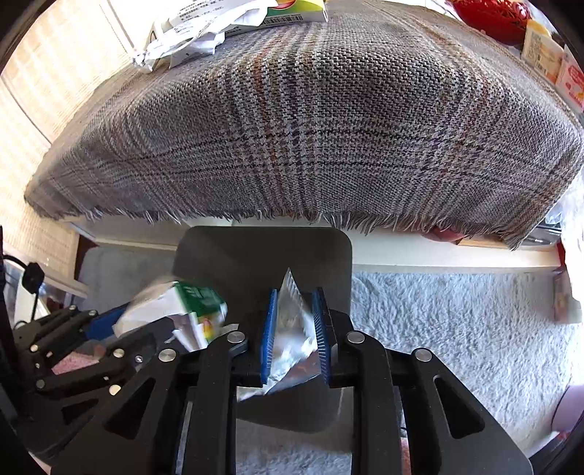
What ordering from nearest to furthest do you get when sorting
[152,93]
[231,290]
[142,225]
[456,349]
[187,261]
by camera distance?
[152,93] → [231,290] → [187,261] → [456,349] → [142,225]

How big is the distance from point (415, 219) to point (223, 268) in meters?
0.19

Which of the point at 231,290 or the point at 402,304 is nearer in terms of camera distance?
the point at 231,290

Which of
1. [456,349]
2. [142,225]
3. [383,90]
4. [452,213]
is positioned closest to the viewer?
[383,90]

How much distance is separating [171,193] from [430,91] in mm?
227

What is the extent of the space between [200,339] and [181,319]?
1.9 centimetres

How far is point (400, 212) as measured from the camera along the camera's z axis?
0.18 m

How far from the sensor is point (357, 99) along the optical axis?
0.10m

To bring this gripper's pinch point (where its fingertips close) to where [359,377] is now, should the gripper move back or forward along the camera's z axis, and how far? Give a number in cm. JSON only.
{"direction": "back", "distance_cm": 7.0}

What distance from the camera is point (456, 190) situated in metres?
0.14

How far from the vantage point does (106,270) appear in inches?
21.55

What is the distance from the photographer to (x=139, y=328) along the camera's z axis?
113mm

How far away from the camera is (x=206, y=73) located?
0.311ft

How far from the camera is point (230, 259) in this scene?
22.3cm

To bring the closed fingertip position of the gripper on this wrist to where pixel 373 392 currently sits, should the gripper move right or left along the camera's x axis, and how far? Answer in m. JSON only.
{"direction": "right", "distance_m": 0.022}

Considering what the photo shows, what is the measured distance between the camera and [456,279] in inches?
14.50

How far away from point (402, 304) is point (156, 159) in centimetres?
43.6

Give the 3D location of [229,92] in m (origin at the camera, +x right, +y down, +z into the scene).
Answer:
(-0.033, -0.079, 0.098)

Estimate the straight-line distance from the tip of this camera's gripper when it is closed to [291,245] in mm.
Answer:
93

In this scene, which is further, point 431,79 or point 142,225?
point 142,225

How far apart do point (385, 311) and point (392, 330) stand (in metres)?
0.04

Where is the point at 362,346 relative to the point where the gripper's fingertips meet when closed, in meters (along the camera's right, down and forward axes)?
(0.025, 0.002, -0.058)

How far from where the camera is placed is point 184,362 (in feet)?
0.22

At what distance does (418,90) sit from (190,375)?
0.518 feet

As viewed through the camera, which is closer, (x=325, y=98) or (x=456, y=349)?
(x=325, y=98)

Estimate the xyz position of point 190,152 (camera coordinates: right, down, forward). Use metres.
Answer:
(-0.074, -0.065, 0.144)

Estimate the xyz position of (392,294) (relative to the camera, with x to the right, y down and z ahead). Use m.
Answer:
(0.192, 0.103, 0.390)
